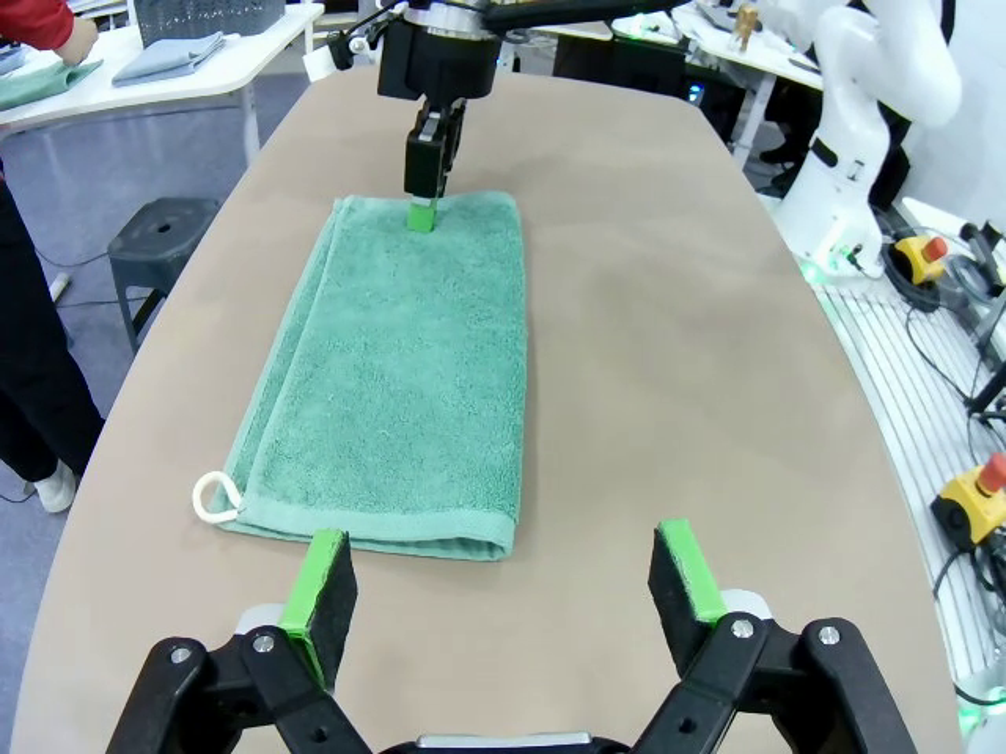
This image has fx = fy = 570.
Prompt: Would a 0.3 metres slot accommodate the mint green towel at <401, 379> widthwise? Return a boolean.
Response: true

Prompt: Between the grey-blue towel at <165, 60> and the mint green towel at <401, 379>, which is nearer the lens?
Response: the mint green towel

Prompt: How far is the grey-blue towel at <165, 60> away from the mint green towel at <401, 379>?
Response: about 0.831 metres

